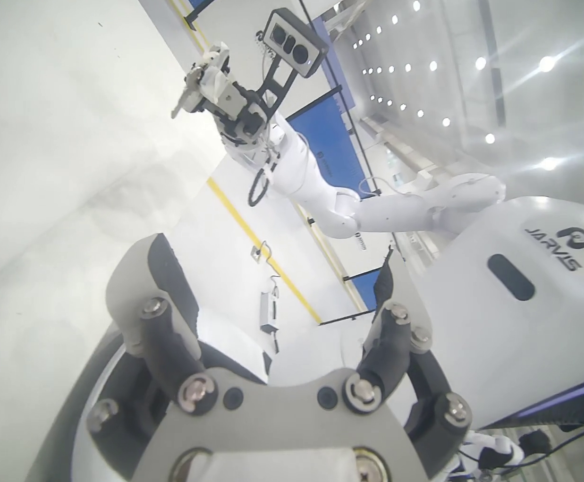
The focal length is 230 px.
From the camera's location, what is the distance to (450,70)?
4.337 m

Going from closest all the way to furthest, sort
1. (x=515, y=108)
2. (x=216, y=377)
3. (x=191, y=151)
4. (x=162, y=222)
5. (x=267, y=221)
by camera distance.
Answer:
(x=216, y=377)
(x=162, y=222)
(x=191, y=151)
(x=267, y=221)
(x=515, y=108)

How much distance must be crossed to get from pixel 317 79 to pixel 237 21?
1.020m

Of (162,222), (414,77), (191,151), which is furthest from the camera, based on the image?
(414,77)

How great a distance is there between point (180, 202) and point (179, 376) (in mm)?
402

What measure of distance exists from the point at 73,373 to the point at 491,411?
1.523ft

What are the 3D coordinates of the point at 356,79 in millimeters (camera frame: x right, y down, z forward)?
(1708, -4262, 5887)

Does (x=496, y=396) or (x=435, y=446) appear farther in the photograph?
(x=496, y=396)

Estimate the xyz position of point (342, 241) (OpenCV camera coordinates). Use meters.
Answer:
(0.846, 0.016, 3.845)

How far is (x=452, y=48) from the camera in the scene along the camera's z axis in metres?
4.041

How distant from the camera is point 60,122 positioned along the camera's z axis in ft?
0.809

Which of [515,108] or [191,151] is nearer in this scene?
[191,151]

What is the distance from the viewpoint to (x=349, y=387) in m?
0.061

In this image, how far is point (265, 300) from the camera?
5.422ft

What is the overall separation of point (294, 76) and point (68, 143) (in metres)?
0.285

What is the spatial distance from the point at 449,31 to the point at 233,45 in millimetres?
4272

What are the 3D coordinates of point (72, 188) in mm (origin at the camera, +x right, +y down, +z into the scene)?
(-252, -60, 242)

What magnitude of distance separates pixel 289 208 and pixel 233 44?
197.0 centimetres

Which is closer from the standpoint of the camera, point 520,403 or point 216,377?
point 216,377

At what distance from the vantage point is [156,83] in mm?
452

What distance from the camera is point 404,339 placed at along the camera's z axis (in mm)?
78

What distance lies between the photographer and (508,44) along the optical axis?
10.909ft

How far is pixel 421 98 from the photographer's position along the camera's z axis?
540.5 centimetres
